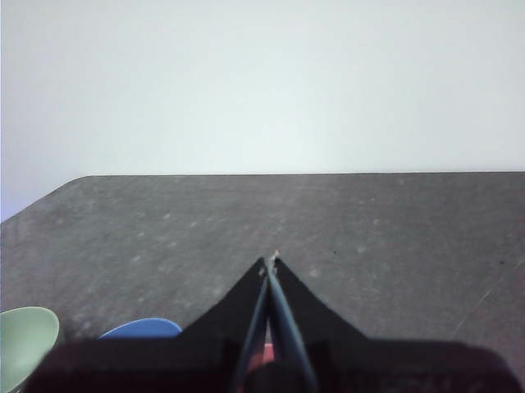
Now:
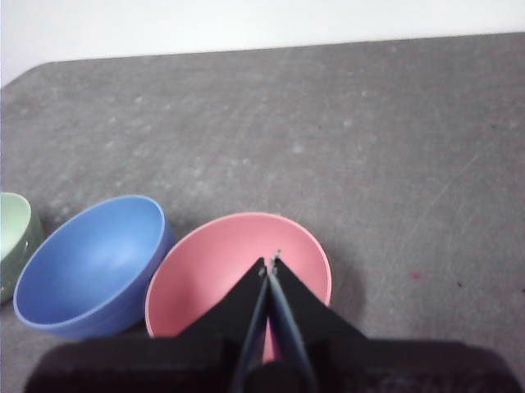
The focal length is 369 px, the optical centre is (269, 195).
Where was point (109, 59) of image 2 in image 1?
[143, 176]
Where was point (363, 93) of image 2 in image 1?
[375, 222]
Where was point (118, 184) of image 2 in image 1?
[140, 300]
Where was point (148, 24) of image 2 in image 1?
[182, 149]
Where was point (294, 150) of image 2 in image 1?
[310, 273]
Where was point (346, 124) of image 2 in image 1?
[360, 250]
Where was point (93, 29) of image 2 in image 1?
[133, 151]
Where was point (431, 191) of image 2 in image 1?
[446, 326]
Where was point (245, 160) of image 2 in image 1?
hidden
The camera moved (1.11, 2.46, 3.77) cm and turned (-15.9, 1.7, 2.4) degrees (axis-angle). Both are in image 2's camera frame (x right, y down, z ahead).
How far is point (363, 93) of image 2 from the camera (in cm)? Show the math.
Same point in image 1: (375, 222)
Lens distortion: small
Corrected for the turn = (375, 222) rotated by (15.9, -1.7, -2.4) degrees = (364, 114)
Disparity in y = 114 - 93 = 21 px
Pixels from centre = 114 - 195 = -81 px
Depth = (focal length * move down - pixels from centre * move ahead) / disparity = (369 * 2.46 - (-81) * 3.77) / 21 = (907.74 - (-305.37)) / 21 = 1213.11 / 21 = 57.8 cm
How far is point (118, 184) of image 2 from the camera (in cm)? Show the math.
Same point in image 1: (140, 300)
Lens distortion: small
Corrected for the turn = (140, 300) rotated by (15.9, -1.7, -2.4) degrees = (135, 201)
Disparity in x = 135 - 118 = 17 px
Pixels from centre = 135 - 269 = -134 px
Depth = (focal length * move right - pixels from centre * move ahead) / disparity = (369 * 1.11 - (-134) * 3.77) / 17 = (409.59 - (-505.18)) / 17 = 914.77 / 17 = 53.8 cm
